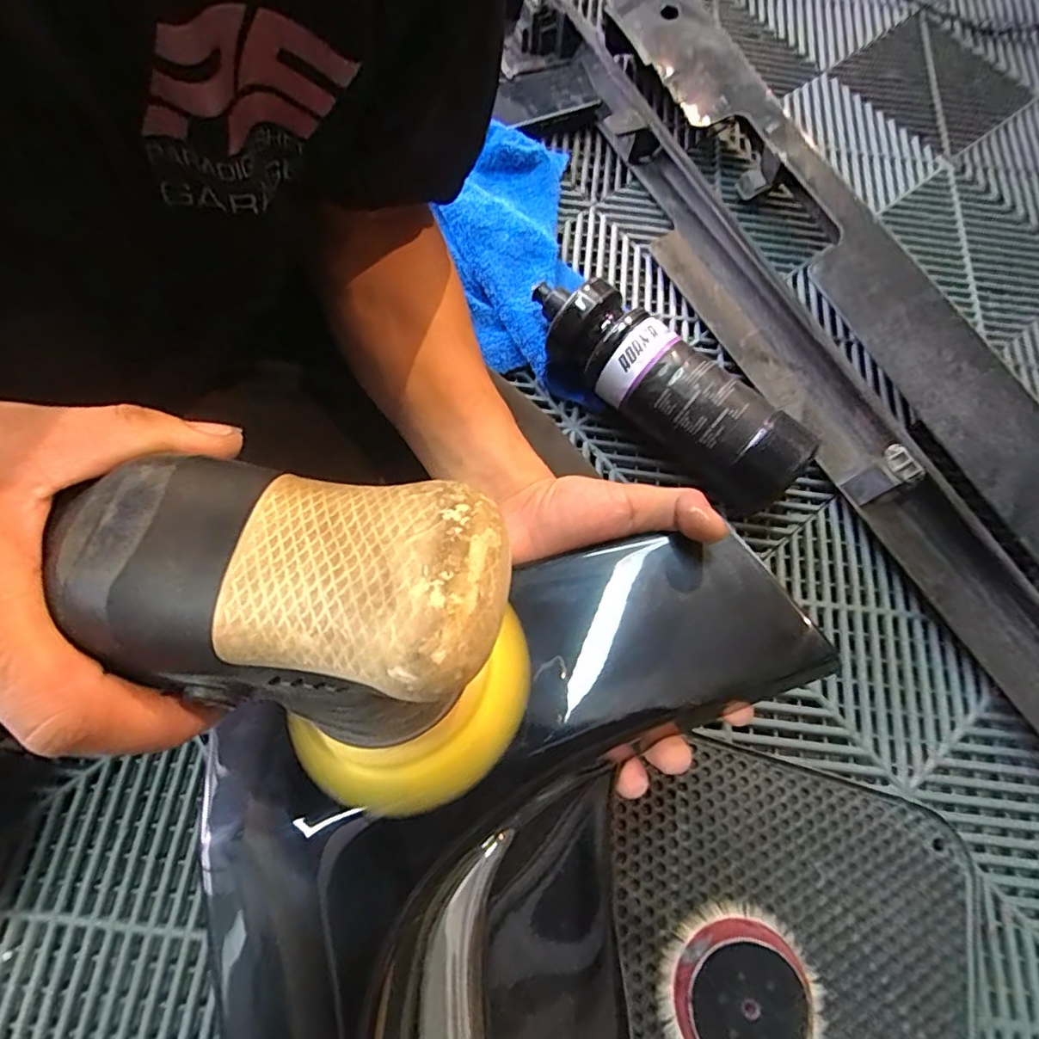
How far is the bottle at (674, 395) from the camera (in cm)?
49.5
